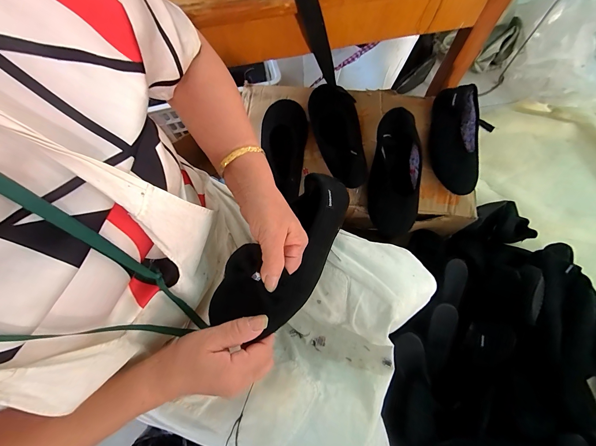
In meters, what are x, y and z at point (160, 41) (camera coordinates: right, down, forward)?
(-0.131, -0.173, 0.261)

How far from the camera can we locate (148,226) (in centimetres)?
21.8

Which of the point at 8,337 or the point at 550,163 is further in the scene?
the point at 550,163

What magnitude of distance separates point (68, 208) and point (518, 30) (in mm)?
1329

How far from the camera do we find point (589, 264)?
827 mm

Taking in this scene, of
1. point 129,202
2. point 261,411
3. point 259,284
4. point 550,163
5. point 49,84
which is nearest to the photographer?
point 49,84

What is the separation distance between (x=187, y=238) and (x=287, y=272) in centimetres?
11.0

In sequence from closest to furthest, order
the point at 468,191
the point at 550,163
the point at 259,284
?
the point at 259,284 → the point at 468,191 → the point at 550,163

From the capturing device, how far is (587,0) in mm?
946

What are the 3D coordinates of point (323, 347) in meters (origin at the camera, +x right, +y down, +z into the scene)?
(0.042, 0.205, 0.452)

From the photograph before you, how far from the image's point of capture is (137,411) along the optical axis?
0.263 m

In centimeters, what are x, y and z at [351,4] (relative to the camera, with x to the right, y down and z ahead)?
(8.1, -33.1, 41.6)

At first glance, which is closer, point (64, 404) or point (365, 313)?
point (64, 404)

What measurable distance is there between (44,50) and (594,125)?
1365 millimetres

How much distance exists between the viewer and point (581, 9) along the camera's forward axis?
94.7 centimetres

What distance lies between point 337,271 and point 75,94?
32.9cm

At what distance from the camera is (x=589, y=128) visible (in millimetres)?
908

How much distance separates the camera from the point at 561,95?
0.962 m

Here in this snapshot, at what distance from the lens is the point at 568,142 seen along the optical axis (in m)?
0.923

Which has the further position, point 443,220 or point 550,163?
point 550,163

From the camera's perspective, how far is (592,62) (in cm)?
104.6

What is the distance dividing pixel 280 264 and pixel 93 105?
0.638 feet

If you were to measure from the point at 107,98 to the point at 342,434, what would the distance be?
42.2 cm
